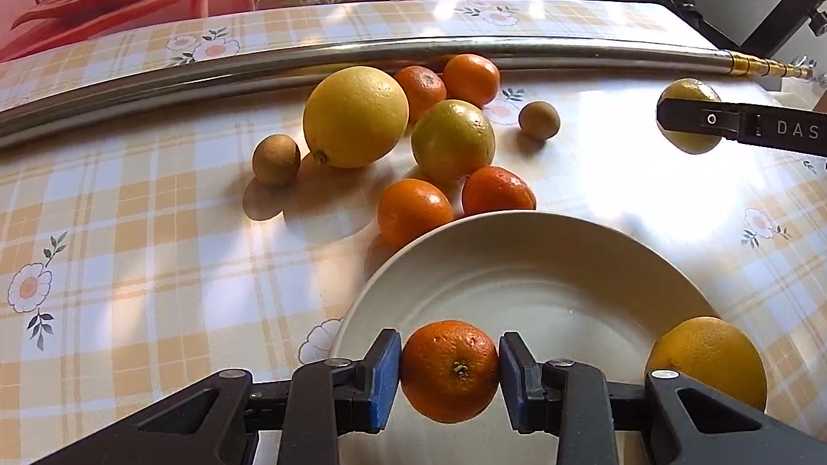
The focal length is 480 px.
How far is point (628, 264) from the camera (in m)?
0.233
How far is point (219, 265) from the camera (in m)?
0.213
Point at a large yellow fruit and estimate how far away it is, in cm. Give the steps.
Location: (355, 117)
Endpoints: (302, 117), (408, 117)
Span in pixels = 408 - 302 = 106 px
Actual span ≈ 5.6 cm
Depth = focal length · actual span / span in pixels = 480 · 5.6 / 106 = 25.4 cm
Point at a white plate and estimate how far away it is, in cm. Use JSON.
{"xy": [520, 269], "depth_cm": 23.2}
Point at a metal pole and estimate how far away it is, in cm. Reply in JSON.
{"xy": [265, 71], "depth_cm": 28.3}
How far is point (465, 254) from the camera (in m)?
0.222
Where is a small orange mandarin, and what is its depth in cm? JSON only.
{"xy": [450, 371], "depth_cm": 13.2}
